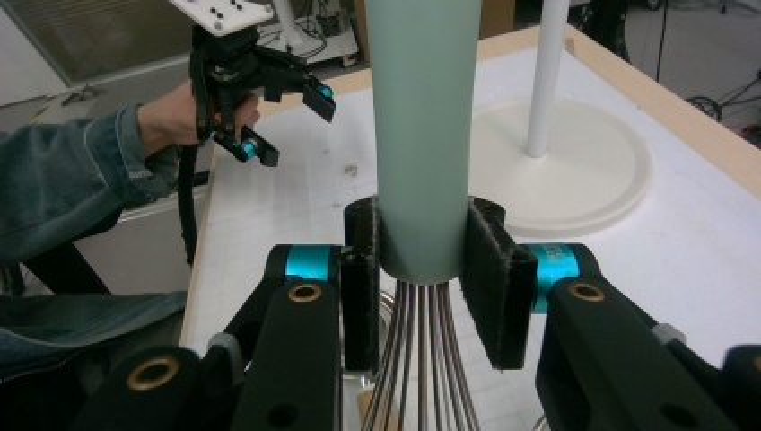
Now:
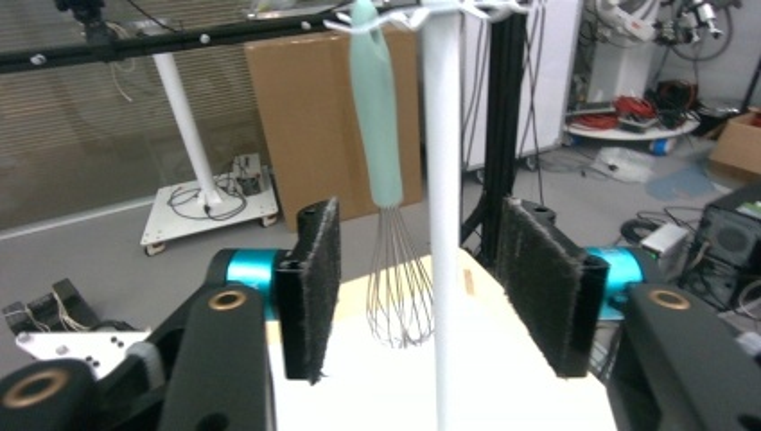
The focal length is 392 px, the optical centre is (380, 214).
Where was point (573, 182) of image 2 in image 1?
[706, 21]
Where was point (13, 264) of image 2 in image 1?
[129, 99]
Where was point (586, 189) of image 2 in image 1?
[721, 29]
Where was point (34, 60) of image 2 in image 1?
out of view
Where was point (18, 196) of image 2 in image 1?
[123, 37]
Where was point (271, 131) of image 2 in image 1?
out of view
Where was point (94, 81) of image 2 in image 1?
out of view
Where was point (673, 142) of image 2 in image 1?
out of view
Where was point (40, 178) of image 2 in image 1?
[138, 19]
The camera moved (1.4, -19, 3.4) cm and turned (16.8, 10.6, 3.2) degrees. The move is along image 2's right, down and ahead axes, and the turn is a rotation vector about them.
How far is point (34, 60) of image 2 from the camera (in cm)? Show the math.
Match in image 1: out of view, so can't triangulate
Depth ≈ 81.9 cm
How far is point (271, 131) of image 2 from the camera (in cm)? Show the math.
Match in image 1: out of view, so can't triangulate
Depth ≈ 171.1 cm
